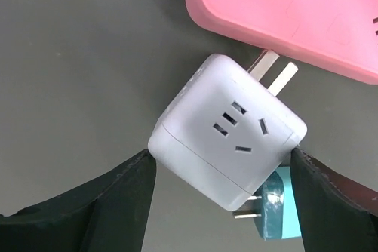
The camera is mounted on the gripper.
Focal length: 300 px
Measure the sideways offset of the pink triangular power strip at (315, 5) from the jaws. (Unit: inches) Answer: Right: 1.7 inches
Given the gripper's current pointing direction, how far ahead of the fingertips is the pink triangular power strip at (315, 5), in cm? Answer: Roughly 4.9 centimeters
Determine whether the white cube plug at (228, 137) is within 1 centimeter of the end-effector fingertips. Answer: No
